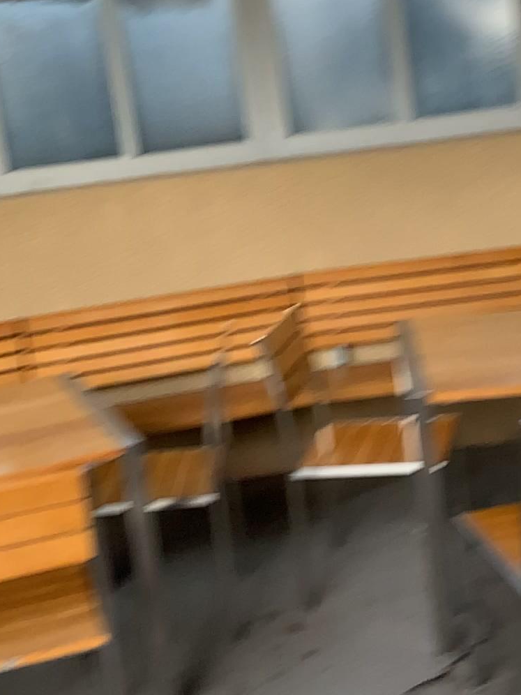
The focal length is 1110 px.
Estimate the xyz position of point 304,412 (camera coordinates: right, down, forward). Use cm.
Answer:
(14, 20, 347)

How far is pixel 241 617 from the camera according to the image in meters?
3.46

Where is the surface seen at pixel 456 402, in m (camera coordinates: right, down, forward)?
(0.51, 0.14, 2.93)

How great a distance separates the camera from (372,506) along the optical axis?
4230mm

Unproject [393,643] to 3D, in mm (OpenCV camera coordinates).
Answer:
(375, 829, 3190)

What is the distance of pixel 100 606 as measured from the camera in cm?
363

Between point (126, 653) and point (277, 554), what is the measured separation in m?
0.78

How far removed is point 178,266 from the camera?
4.40 m

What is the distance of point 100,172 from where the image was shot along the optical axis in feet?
14.4

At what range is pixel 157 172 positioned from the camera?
4.40 m

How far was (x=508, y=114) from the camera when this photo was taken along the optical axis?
448cm

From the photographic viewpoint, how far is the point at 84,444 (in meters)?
2.73

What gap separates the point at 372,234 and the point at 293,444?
1198 millimetres

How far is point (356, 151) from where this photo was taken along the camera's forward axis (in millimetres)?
4433
